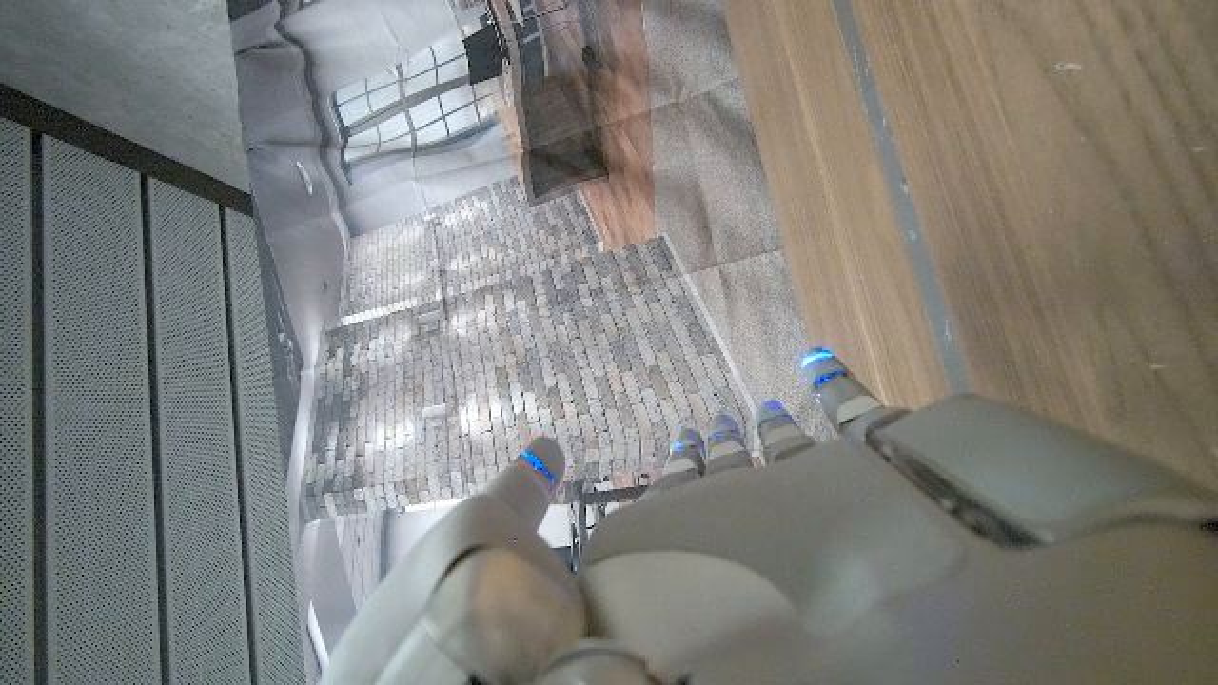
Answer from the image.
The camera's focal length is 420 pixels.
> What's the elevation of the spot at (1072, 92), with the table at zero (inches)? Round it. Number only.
0
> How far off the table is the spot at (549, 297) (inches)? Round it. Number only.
12
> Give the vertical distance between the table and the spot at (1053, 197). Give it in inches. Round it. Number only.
0
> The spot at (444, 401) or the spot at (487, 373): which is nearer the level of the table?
spot at (487, 373)
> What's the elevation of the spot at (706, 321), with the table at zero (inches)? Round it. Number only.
4
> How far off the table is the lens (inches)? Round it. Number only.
5
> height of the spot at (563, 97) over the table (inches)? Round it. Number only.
9
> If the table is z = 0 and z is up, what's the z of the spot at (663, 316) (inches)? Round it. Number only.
6
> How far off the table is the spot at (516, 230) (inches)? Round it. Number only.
13
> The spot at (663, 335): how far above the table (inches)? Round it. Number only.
6
